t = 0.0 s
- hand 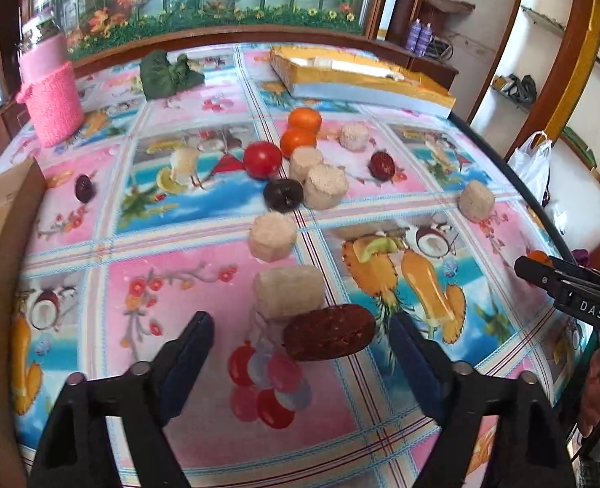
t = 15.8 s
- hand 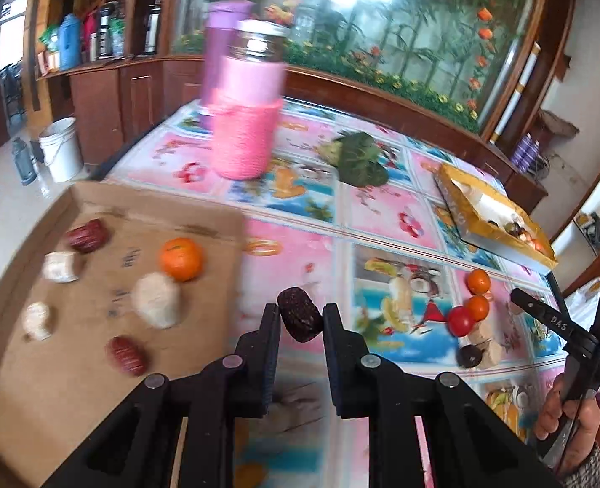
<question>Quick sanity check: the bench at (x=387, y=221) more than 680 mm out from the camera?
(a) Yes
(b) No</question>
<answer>b</answer>
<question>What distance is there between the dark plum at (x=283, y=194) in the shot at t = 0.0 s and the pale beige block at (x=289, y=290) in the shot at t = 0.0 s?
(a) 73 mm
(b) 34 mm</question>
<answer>a</answer>
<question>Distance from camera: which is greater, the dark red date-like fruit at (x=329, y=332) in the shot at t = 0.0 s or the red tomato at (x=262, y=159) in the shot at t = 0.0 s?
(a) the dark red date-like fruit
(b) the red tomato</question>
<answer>b</answer>
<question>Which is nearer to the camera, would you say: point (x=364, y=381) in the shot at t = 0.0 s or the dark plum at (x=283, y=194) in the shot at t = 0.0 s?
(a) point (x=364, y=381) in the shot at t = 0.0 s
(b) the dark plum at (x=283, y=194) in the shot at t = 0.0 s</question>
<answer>a</answer>
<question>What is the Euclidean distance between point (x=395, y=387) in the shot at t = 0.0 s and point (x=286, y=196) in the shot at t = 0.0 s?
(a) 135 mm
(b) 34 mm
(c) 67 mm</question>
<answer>a</answer>
